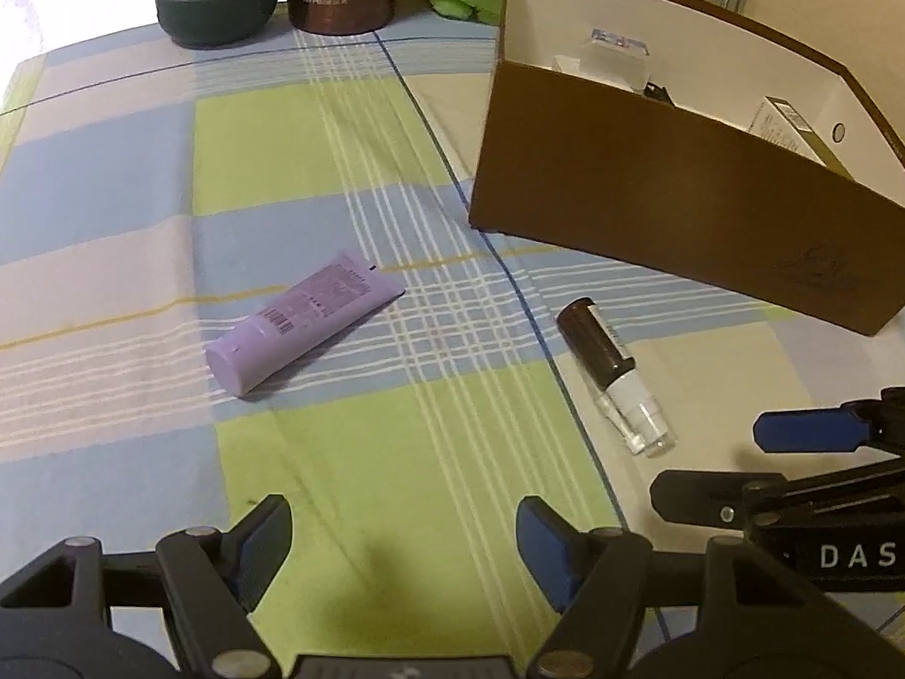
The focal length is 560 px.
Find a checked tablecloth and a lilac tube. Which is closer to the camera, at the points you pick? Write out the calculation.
Checked tablecloth: at (122, 212), depth ≈ 32.2 cm
Lilac tube: at (305, 320), depth ≈ 26.6 cm
Compare the depths: 26.6 < 32.2
Answer: lilac tube
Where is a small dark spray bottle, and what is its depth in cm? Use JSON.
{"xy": [614, 374], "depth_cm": 26.7}
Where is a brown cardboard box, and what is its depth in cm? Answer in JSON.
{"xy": [701, 212], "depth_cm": 27.8}
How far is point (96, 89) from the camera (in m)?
0.399
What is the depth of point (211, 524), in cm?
23.1
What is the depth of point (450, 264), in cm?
32.1
